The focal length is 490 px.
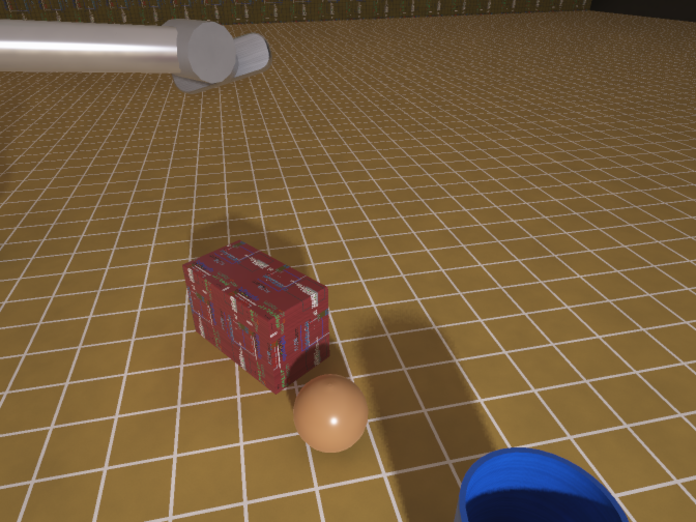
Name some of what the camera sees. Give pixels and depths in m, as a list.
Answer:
- ball [330,413]: 0.343 m
- box [259,313]: 0.389 m

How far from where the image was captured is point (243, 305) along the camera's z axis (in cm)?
39.9

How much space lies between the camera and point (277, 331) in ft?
1.29

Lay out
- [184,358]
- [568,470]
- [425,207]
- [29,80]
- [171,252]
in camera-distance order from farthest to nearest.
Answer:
[29,80] > [425,207] > [171,252] > [184,358] > [568,470]

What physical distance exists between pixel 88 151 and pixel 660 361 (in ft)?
3.37

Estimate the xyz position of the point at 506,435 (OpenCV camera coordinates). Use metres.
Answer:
(0.125, 0.137, 0.389)

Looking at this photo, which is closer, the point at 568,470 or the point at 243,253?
the point at 568,470

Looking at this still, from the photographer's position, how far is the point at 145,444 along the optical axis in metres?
0.38

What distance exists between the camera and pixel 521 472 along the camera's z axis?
0.26 metres

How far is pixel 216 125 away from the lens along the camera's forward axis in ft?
3.75

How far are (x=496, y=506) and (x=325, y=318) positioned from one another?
8.24 inches

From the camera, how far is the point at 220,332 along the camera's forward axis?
45.4 cm

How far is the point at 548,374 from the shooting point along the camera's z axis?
44.7cm

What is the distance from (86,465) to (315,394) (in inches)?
7.19

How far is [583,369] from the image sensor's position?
17.82 inches

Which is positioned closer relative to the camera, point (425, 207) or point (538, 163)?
point (425, 207)

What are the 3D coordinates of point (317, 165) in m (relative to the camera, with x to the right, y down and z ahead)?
(-0.058, -0.179, 0.912)

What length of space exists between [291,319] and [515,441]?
20.0cm
